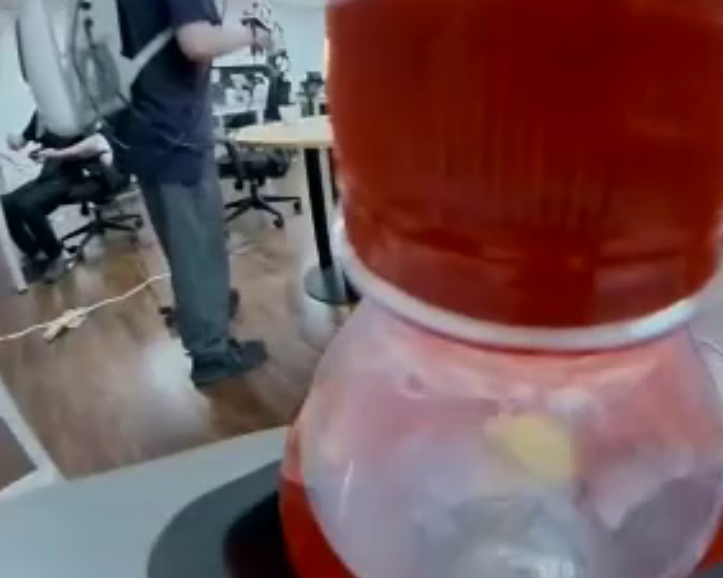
Input: Find the distance between point 264,234 and point 205,210.
1) 2.82 metres
2) 1.44 metres
Output: 2
Input: How far is point 284,282 to point 185,6?
1) 1.31 metres
2) 2.14 metres
3) 0.49 metres
4) 0.80 metres
Output: 1
Input: distance from camera to point 264,234?
1) 2.70 metres
2) 4.61 metres
Output: 1
Input: Depth to point 287,374, please.
1) 0.65 metres
2) 3.11 metres
3) 1.42 metres
Output: 3
